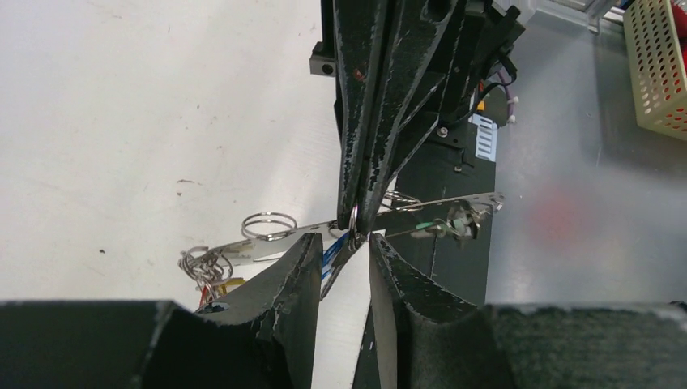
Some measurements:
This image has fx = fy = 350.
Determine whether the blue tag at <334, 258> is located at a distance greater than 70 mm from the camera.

Yes

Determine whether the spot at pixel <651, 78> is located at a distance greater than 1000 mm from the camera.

No

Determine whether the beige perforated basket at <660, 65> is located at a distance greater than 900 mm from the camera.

No

